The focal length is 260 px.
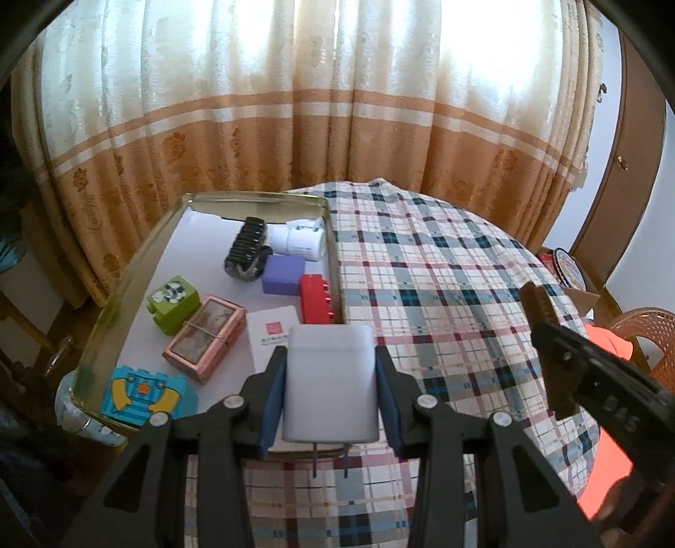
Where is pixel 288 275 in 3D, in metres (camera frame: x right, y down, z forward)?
(-0.039, -0.012, 0.241)

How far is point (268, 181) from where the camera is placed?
0.615 m

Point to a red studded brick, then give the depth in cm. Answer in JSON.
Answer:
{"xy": [315, 298], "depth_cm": 20.6}

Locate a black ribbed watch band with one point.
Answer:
[247,249]

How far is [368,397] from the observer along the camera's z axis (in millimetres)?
95

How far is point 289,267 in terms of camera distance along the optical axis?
248 millimetres

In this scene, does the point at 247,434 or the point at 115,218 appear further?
the point at 115,218

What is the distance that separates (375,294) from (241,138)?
51.0cm

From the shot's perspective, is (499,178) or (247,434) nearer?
(247,434)

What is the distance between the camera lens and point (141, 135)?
1.458ft

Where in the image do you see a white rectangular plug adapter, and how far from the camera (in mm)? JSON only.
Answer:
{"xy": [329, 380], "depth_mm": 99}

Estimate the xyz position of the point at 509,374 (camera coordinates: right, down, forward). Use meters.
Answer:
(0.179, 0.086, 0.200)

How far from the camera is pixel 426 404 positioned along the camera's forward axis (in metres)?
0.075

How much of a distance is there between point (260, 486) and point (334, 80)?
65.1cm

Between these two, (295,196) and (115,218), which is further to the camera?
(115,218)

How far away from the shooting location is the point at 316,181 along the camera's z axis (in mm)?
598

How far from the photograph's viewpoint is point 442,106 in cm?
46.2

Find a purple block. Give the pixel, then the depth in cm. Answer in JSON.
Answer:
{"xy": [284, 275], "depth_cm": 23.9}

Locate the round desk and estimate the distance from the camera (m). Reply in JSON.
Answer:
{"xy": [443, 287], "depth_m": 0.283}

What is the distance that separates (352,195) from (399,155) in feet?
0.792

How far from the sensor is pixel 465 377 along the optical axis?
0.203 metres

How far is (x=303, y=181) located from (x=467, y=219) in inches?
15.71

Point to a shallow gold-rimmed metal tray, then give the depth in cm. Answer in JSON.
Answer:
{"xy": [127, 291], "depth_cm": 18.1}
